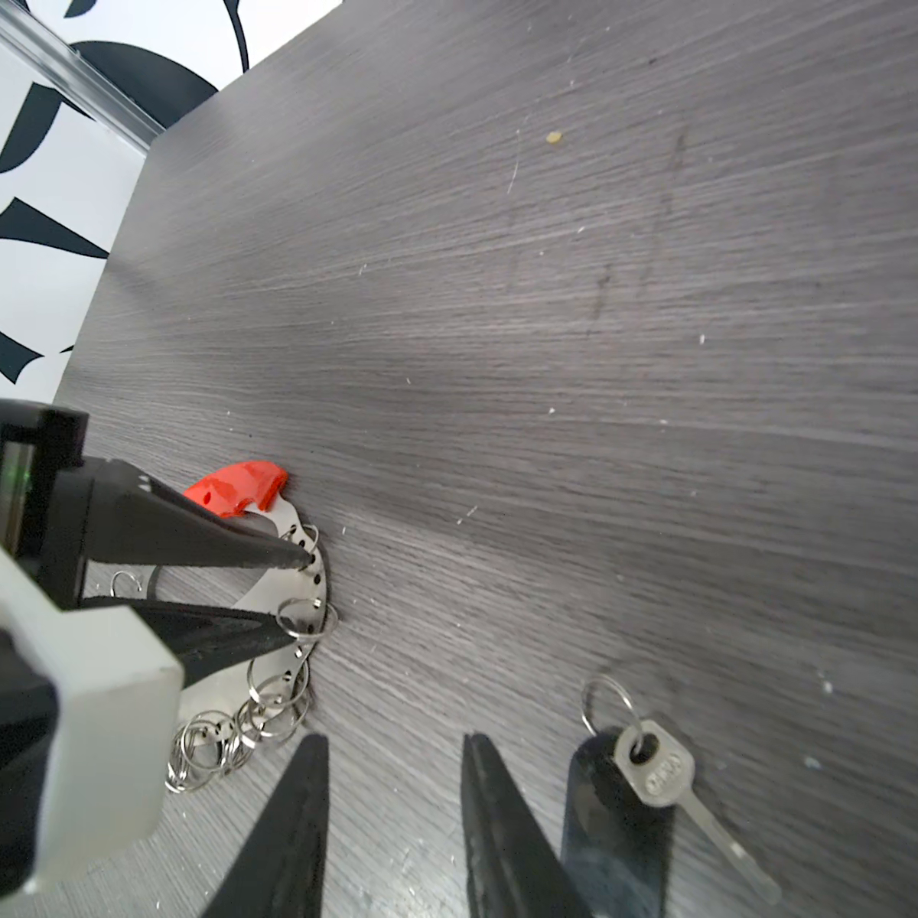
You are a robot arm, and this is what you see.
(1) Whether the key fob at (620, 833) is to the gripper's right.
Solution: yes
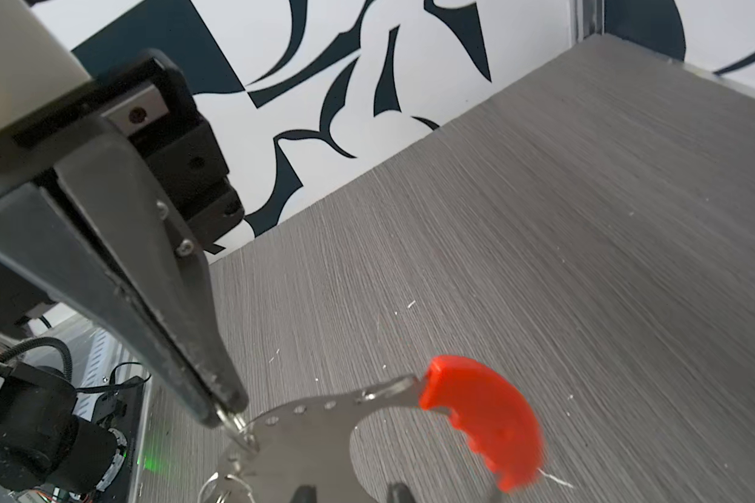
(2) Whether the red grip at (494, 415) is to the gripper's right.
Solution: yes
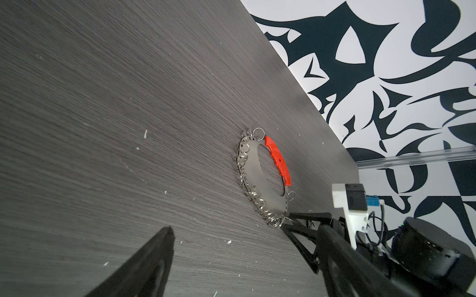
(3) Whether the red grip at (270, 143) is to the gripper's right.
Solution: yes
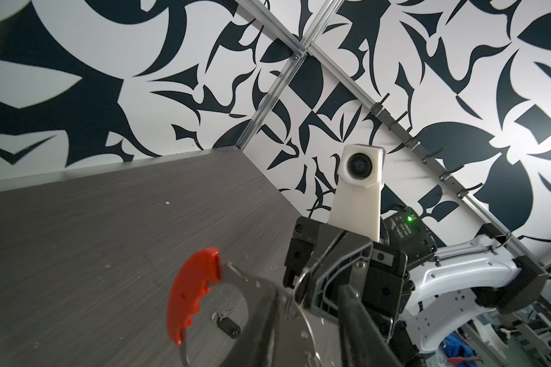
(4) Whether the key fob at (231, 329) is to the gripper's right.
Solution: no
